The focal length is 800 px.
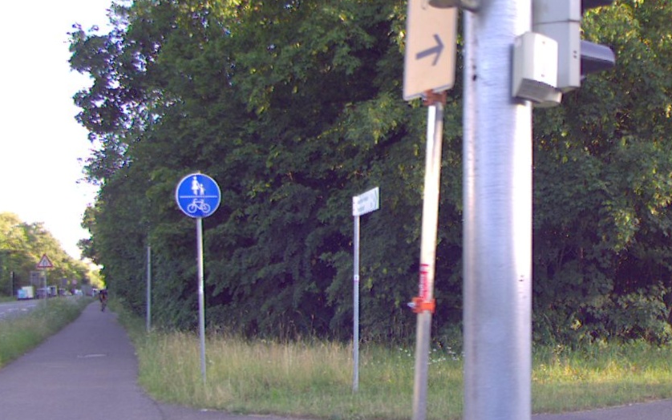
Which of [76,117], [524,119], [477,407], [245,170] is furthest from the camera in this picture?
[76,117]

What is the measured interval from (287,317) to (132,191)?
642 cm

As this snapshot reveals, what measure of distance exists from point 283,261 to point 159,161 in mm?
6236

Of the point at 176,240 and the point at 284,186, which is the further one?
the point at 176,240

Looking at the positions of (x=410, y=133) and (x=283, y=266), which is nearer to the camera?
(x=410, y=133)

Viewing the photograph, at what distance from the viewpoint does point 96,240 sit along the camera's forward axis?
1676 inches

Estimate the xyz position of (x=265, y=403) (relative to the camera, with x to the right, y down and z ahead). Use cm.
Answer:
(-82, 219, 924)

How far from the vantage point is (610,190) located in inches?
541

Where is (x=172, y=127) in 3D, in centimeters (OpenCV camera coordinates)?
(-423, -201, 2151)

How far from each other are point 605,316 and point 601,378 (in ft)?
21.3

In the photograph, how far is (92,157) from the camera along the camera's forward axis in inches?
1318

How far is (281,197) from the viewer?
19977 mm

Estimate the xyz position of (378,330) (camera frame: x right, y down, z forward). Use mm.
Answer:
(877, 2343, 15908)

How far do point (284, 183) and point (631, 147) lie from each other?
780 centimetres

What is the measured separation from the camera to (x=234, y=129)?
2094 cm

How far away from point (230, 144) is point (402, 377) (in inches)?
440

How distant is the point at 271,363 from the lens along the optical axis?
11329mm

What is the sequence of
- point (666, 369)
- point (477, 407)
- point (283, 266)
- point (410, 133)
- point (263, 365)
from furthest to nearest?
point (283, 266) → point (410, 133) → point (666, 369) → point (263, 365) → point (477, 407)

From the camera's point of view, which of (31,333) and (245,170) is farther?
(31,333)

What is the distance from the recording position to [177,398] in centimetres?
1004

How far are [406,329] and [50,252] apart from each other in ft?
99.2

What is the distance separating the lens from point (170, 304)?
24.0 metres

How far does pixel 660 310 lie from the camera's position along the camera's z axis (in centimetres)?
1829
